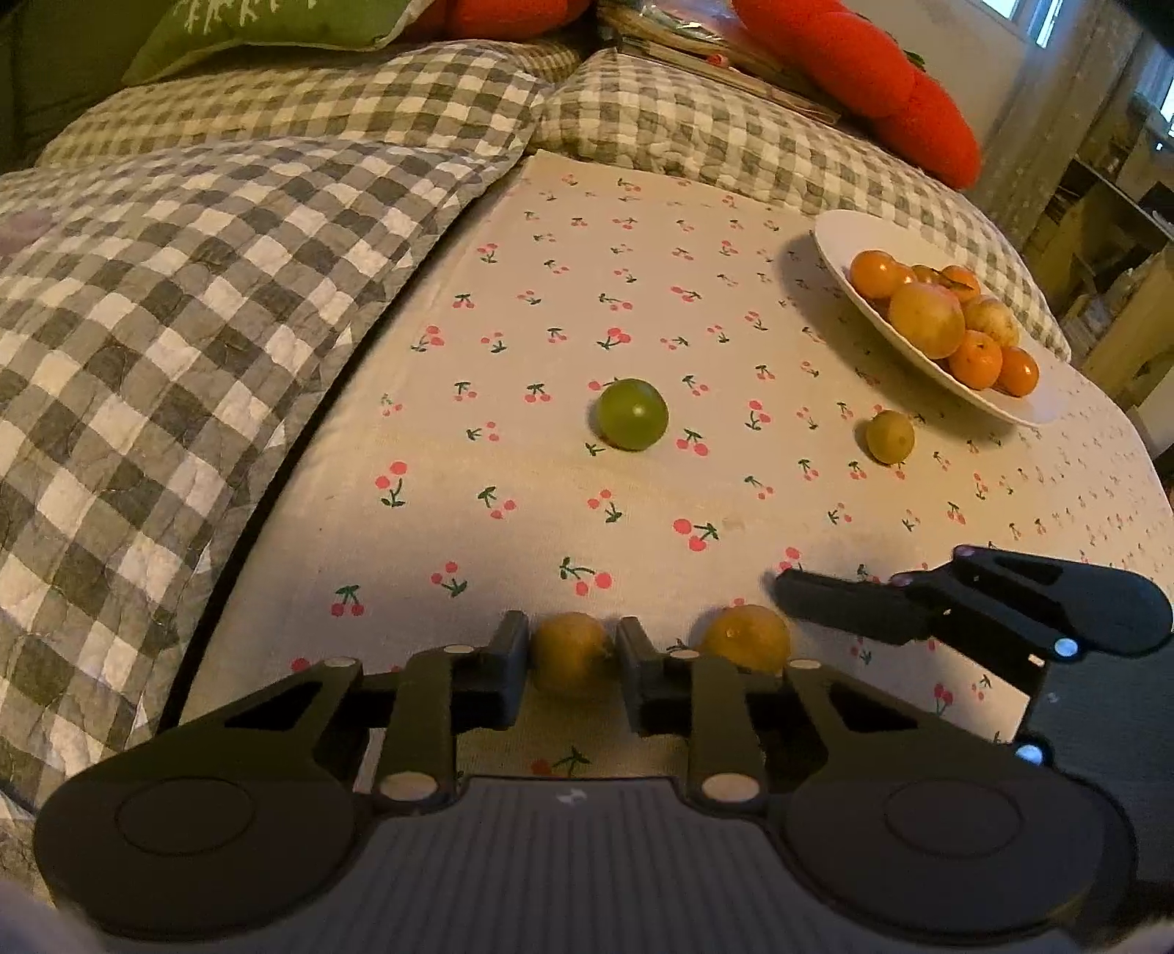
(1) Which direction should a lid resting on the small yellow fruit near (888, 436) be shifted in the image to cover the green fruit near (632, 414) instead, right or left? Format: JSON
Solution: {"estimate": "left"}
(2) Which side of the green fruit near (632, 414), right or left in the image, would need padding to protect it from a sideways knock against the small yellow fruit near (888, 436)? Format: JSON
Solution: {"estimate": "right"}
